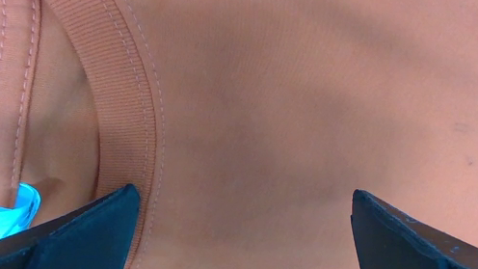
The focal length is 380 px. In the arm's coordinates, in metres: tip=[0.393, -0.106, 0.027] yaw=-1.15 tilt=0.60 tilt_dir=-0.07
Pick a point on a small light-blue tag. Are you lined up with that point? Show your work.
Small light-blue tag: at (0, 222)
Going straight down, the gripper lands at: (232, 181)
Gap right in the picture ≈ -0.082 m
Gap up in the picture ≈ 0.005 m (as if seen from straight overhead; perspective puts the point's pixel below the landing spot)
Picture right, in the arm's axes = (cos(yaw), sin(yaw)) = (cos(-1.15), sin(-1.15)) = (0.408, -0.913)
Picture up, in the arm's axes = (-sin(yaw), cos(yaw)) = (0.913, 0.408)
Move = gap right * picture right + gap up * picture up = -0.082 * (0.408, -0.913) + 0.005 * (0.913, 0.408) = (-0.029, 0.077) m
New position = tip + move = (0.393, -0.106) + (-0.029, 0.077) = (0.364, -0.029) m
Distance to move = sqrt((-0.029)^2 + 0.077^2) = 0.082 m
Lined up (within 0.02 m)? 0.082 >= 0.02, so no
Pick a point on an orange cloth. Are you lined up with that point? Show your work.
Orange cloth: at (251, 69)
Going straight down, the gripper lands at: (232, 181)
Gap right in the picture ≈ 0.007 m
Gap up in the picture ≈ 0.048 m
Picture right, in the arm's axes = (cos(yaw), sin(yaw)) = (cos(-1.15), sin(-1.15)) = (0.408, -0.913)
Picture up, in the arm's axes = (-sin(yaw), cos(yaw)) = (0.913, 0.408)
Move = gap right * picture right + gap up * picture up = 0.007 * (0.408, -0.913) + 0.048 * (0.913, 0.408) = (0.047, 0.013) m
New position = tip + move = (0.393, -0.106) + (0.047, 0.013) = (0.440, -0.093) m
Distance to move = sqrt(0.047^2 + 0.013^2) = 0.049 m
Lined up (within 0.02 m)? 0.049 >= 0.02, so no
